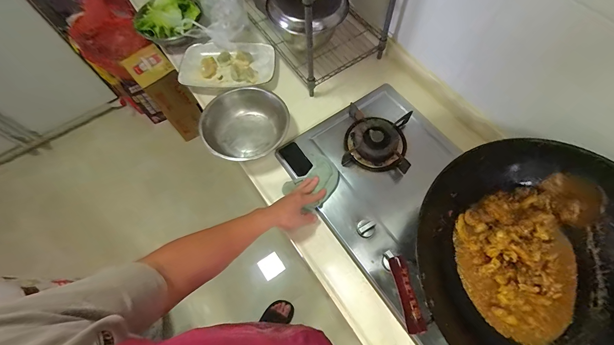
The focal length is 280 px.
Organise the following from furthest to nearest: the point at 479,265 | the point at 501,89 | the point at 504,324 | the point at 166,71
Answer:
1. the point at 166,71
2. the point at 501,89
3. the point at 479,265
4. the point at 504,324

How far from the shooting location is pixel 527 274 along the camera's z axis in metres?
0.52

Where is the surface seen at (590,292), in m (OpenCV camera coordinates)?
(0.541, 0.230, 0.542)

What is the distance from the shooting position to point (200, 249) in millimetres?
457

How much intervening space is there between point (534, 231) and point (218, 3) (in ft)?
3.29

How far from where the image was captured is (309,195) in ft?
2.19

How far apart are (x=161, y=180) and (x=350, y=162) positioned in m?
1.62

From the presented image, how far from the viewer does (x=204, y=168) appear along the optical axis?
1848 millimetres

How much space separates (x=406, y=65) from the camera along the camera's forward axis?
808mm

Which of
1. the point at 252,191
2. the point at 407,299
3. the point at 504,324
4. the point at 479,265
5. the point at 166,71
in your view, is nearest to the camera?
the point at 407,299

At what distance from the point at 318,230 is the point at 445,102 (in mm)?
506

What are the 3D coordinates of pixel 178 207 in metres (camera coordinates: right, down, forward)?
(-0.903, 0.243, 1.995)

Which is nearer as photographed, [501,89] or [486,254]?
[486,254]

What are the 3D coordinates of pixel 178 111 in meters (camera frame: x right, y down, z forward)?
(-0.702, -0.330, 1.544)

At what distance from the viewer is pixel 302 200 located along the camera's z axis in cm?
63.3

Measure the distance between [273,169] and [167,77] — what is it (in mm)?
866

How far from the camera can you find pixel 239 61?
90.8 cm

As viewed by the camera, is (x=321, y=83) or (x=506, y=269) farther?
(x=321, y=83)

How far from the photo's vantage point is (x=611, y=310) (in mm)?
504

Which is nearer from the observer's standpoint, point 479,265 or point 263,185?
point 479,265

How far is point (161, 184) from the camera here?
1.92 meters

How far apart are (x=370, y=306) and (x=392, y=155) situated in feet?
1.18

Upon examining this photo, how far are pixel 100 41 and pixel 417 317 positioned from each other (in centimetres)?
175.5
